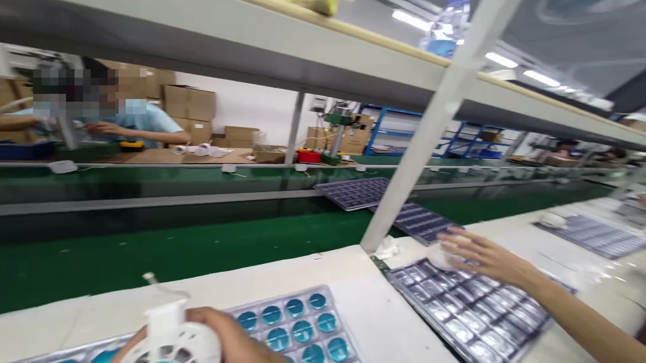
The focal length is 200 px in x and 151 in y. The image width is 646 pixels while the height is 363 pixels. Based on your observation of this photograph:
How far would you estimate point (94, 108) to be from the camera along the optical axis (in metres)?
0.871

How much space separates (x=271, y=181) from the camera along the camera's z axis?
110.7 centimetres

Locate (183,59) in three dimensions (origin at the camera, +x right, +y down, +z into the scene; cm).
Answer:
(-51.7, -59.8, 71.0)

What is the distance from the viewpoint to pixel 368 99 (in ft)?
2.788

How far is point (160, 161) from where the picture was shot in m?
0.862

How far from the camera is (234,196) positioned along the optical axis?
0.624 metres

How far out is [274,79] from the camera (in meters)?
0.770

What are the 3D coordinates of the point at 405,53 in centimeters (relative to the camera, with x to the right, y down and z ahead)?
(10.6, -21.8, 25.3)

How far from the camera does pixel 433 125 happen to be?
0.324 metres

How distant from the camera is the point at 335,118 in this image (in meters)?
1.056

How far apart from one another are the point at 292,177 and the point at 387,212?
0.754 metres

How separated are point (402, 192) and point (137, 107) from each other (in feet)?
4.759

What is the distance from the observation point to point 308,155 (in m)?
1.067

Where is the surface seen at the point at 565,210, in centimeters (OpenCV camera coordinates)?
(119.4, 18.7, 104.2)
